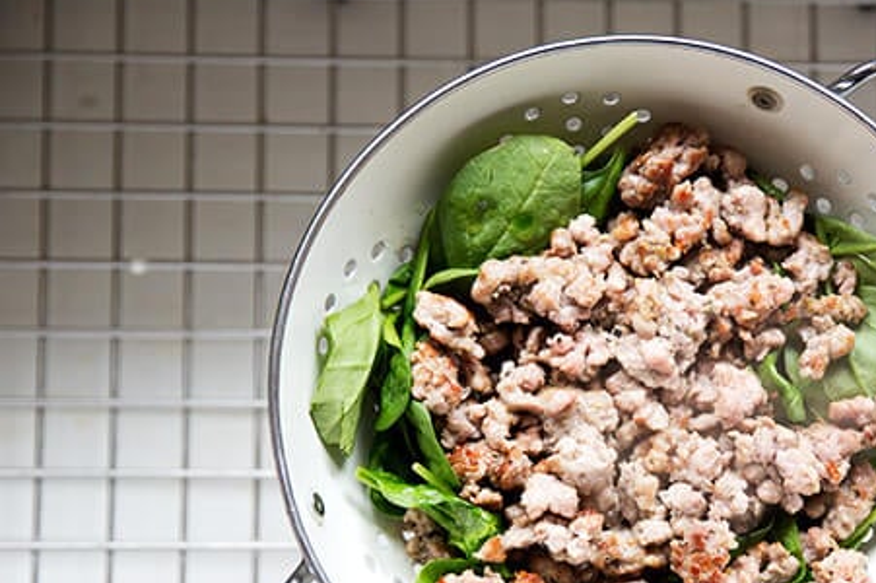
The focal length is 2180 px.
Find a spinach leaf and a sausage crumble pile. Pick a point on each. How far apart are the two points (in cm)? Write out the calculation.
Spinach leaf: pixel (346, 370), depth ≈ 76.8 cm
Sausage crumble pile: pixel (655, 422), depth ≈ 79.1 cm
Difference across the image ≈ 11.0 cm
Depth difference = 79.1 - 76.8 = 2.3 cm
Straight-line distance = √(difference across the image² + depth difference²) = √(11.0² + 2.3²) = 11.2 cm
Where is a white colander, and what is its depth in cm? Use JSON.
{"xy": [777, 148], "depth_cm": 80.5}
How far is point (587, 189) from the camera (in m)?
0.805
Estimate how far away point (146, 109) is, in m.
0.888
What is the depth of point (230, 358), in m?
0.883
